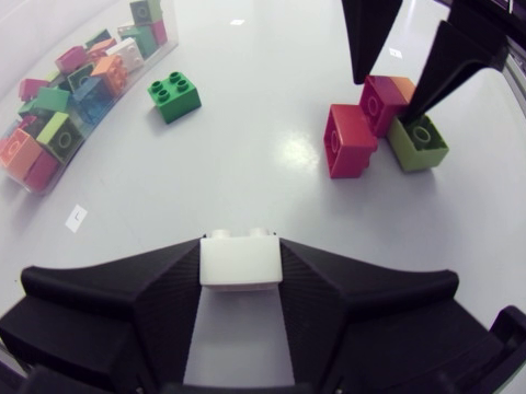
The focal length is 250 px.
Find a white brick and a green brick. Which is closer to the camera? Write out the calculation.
White brick: pixel (241, 263), depth ≈ 9.3 cm
Green brick: pixel (173, 95), depth ≈ 17.1 cm
Compare the depths: 9.3 < 17.1
Closer: white brick
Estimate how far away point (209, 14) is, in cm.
29.9
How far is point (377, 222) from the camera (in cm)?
12.4
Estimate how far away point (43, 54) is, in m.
0.115
